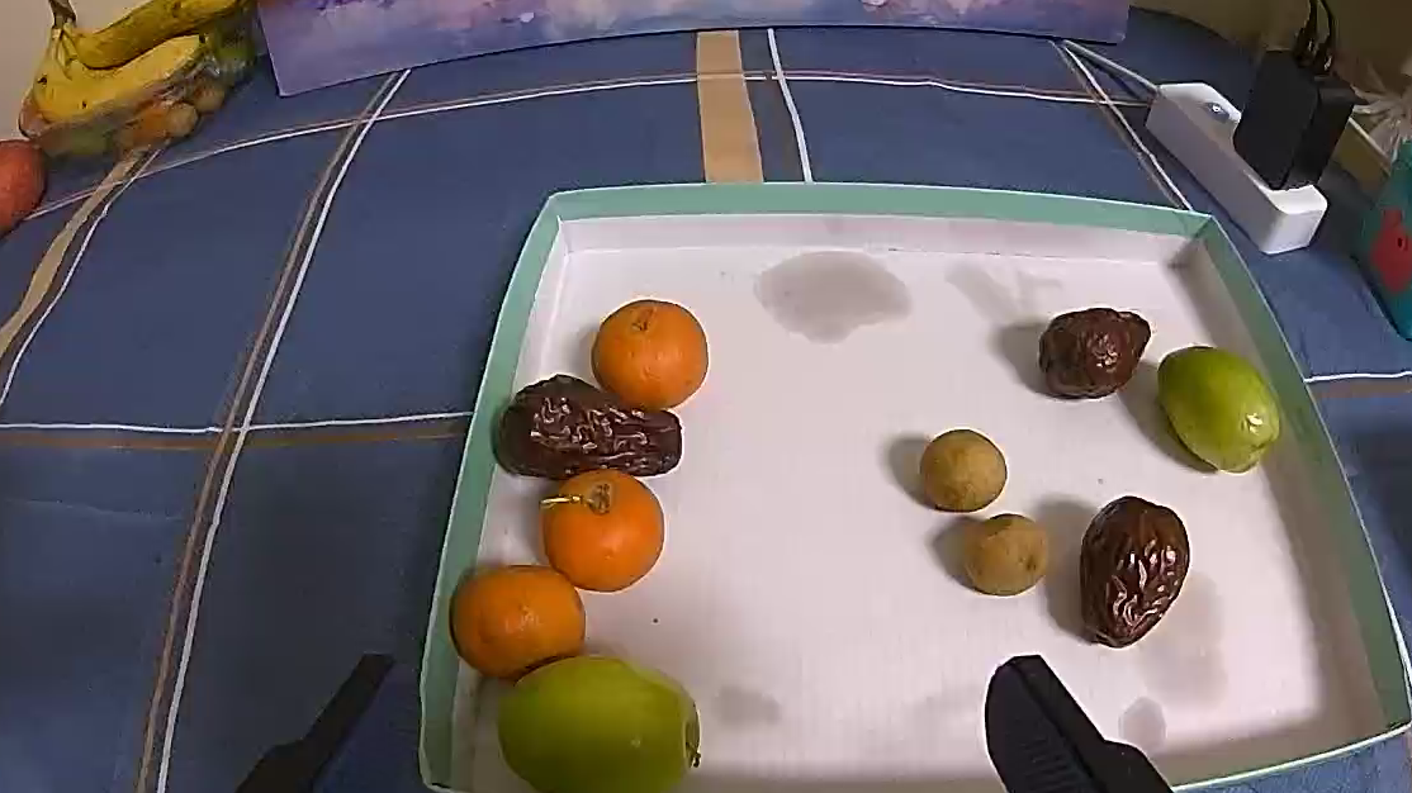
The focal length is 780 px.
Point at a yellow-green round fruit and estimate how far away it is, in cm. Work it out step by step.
Pixel: (957, 465)
Opposite edges: (963, 430), (963, 512)
Size in the image = 512 - 430 = 82 px
True size: about 2.5 cm
Distance = focal length * true size / size in the image = 780 * 2.5 / 82 = 23.8 cm
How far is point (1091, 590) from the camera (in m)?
0.20
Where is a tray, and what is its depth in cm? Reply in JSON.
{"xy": [810, 608], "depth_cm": 22.2}
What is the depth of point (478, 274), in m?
0.31
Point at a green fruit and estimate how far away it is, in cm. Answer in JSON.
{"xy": [591, 729], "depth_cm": 17.3}
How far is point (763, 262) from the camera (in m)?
0.30
